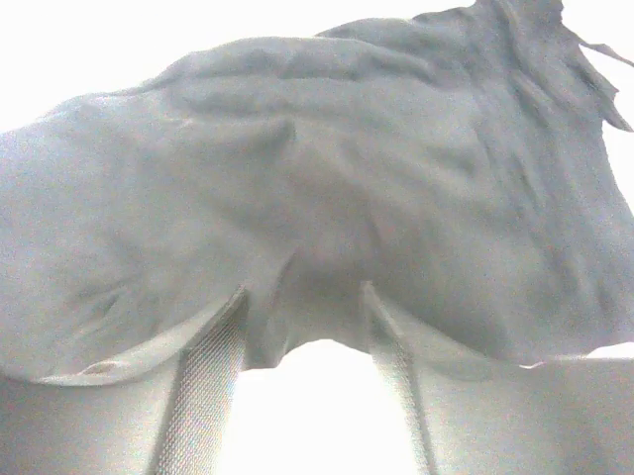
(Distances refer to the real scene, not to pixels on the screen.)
**Question:** Between the point at (x=545, y=241) and the point at (x=84, y=171), how far is it? Tell me briefly.
**Answer:** Best guess: 0.275 m.

**Question:** Out of the point at (x=62, y=183) and the point at (x=516, y=40), which is closer in? Tell me briefly.
**Answer:** The point at (x=516, y=40) is the nearer one.

**Question:** Depth reading at the point at (x=472, y=287)? Tell me briefly.
**Answer:** Around 0.196 m.

**Question:** Hey, which is nearer the camera, the point at (x=84, y=171) or the point at (x=537, y=304)? Tell me briefly.
**Answer:** The point at (x=537, y=304) is nearer the lens.

**Question:** What's the distance from my viewpoint to the point at (x=545, y=241)? Tell me briefly.
**Answer:** Roughly 0.198 m from the viewpoint.

**Question:** Please determine how far apart the point at (x=349, y=82) and the point at (x=472, y=287) are. Tell me briefly.
**Answer:** The distance is about 0.130 m.

**Question:** Tell me how far it is between the point at (x=516, y=40) and the point at (x=537, y=304). Tell me briefly.
**Answer:** It comes to 0.136 m.

